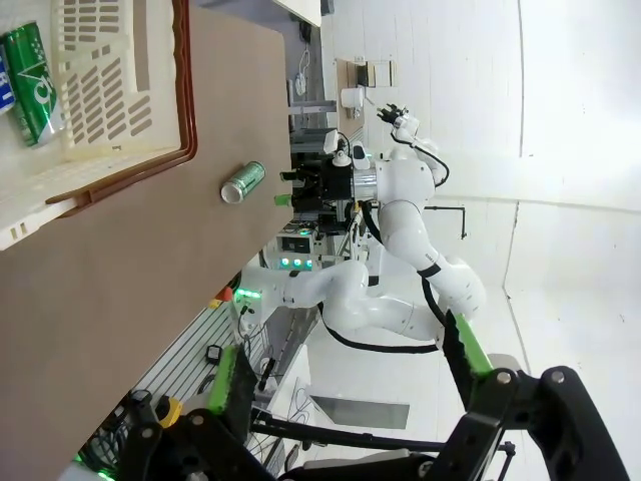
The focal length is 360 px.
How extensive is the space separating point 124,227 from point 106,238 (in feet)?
0.127

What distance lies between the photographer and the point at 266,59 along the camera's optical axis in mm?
875

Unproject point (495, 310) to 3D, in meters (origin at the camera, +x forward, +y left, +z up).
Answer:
(4.331, -2.279, -0.825)

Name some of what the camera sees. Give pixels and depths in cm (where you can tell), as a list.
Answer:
- basket [185,90]: 28.3 cm
- green can [29,70]
- blue can [5,81]

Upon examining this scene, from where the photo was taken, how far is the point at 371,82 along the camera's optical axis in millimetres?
2866

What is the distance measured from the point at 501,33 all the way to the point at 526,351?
3757mm

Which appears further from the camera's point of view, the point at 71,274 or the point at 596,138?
the point at 596,138

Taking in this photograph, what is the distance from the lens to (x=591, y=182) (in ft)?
12.473

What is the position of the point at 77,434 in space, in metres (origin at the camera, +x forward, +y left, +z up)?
(0.371, 0.336, -0.258)

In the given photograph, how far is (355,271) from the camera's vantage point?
103.6 cm

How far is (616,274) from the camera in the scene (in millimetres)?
4087

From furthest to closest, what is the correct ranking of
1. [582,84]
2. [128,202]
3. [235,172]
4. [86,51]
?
[582,84] → [235,172] → [128,202] → [86,51]

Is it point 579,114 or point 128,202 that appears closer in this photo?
point 128,202

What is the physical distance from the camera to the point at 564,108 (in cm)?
358.1

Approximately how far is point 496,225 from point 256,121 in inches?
173.75

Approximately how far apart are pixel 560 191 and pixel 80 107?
16.577 ft

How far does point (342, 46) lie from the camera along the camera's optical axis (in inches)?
164.00

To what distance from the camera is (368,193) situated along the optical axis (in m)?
0.755
